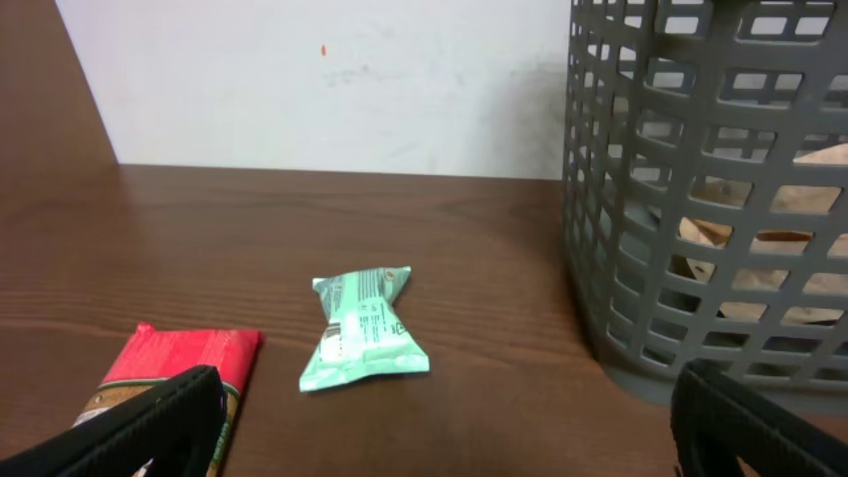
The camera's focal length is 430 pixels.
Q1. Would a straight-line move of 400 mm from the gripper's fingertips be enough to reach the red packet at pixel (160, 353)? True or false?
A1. true

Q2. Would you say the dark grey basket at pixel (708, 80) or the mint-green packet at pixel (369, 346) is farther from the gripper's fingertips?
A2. the mint-green packet

